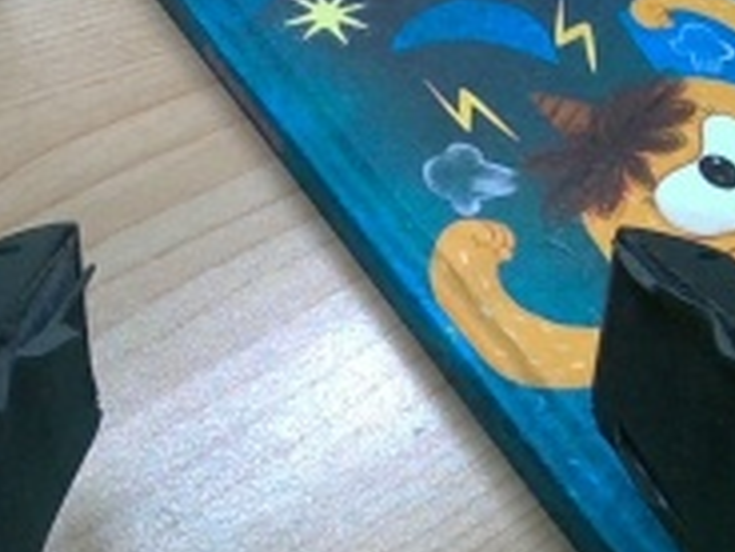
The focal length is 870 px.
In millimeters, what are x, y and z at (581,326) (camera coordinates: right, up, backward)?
(35, -8, -146)

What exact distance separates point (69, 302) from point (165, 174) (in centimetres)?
6.8

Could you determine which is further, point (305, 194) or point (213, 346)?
point (305, 194)

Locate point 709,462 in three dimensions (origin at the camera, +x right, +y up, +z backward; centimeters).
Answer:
(3.4, -1.9, -8.9)

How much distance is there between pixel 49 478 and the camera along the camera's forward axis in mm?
85

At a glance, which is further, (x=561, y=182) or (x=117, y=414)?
(x=561, y=182)

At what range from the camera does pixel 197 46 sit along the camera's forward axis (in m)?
0.175

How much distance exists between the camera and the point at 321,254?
15.4cm

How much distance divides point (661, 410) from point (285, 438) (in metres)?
0.058

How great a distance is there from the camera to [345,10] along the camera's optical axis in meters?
0.179

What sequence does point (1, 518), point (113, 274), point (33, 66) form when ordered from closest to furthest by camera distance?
1. point (1, 518)
2. point (113, 274)
3. point (33, 66)

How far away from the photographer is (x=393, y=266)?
146mm

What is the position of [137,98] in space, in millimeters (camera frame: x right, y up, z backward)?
(-45, 35, -167)

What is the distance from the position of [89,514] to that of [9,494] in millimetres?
47

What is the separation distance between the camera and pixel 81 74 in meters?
0.167

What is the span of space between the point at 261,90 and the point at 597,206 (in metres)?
0.065

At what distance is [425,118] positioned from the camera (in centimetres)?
16.5

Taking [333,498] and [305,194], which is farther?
[305,194]

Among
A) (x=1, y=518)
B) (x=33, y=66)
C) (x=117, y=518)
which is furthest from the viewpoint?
(x=33, y=66)

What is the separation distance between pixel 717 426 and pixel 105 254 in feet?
0.325

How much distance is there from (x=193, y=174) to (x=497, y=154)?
5.6cm

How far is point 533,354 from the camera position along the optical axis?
0.462ft

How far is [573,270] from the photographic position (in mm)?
152
